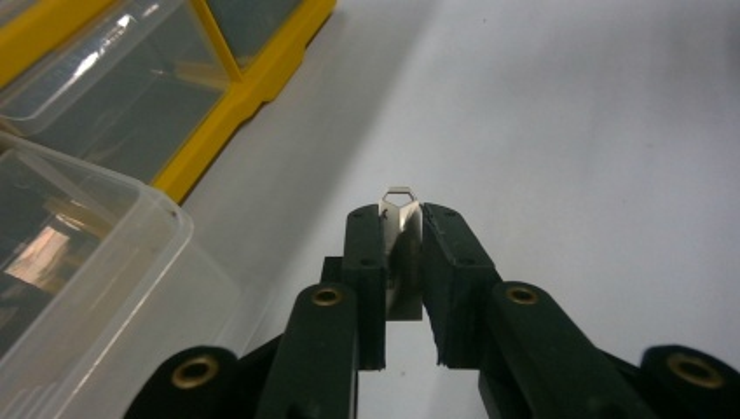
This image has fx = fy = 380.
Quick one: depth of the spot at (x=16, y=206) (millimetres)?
161 mm
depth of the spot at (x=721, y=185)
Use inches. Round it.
8 in
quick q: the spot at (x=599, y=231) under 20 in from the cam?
yes
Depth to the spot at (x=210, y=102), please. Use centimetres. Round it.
25 cm
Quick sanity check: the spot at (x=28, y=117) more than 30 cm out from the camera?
no
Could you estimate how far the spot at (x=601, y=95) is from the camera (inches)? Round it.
10 in
